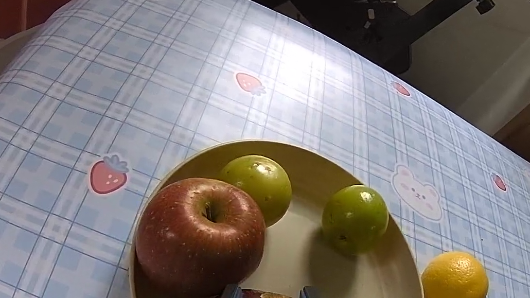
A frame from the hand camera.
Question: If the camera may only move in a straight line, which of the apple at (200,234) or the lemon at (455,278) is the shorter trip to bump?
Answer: the apple

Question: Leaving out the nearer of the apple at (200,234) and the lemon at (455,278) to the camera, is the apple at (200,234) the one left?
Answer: no

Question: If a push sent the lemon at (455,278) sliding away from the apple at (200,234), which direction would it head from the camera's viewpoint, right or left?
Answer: right

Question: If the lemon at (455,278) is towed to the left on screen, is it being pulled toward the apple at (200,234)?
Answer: yes

